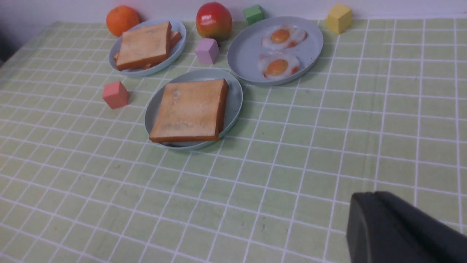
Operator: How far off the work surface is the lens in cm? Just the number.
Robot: 41.9
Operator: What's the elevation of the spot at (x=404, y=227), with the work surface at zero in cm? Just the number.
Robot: 33.0
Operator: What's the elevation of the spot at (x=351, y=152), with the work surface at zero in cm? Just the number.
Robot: 0.0
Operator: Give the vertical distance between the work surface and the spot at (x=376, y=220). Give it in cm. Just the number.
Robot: 32.9
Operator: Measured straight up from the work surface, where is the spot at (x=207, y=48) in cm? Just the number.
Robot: 3.5
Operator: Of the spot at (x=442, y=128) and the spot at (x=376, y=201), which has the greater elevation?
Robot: spot at (x=376, y=201)
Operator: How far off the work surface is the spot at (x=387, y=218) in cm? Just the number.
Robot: 32.9
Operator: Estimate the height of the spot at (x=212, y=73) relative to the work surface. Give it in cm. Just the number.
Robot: 1.7
